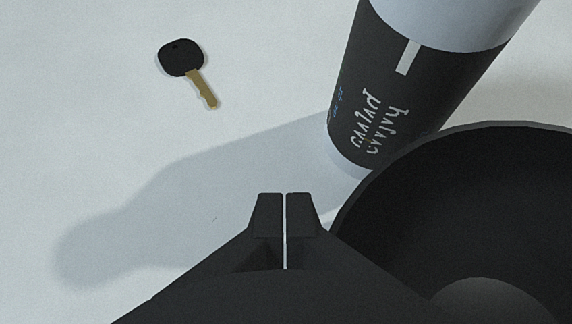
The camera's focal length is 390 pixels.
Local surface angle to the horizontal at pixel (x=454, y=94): 90 degrees
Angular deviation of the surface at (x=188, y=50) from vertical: 90 degrees
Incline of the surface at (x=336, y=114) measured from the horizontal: 90 degrees
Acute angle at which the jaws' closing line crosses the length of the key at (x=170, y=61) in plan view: 58 degrees
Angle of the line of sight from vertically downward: 27 degrees
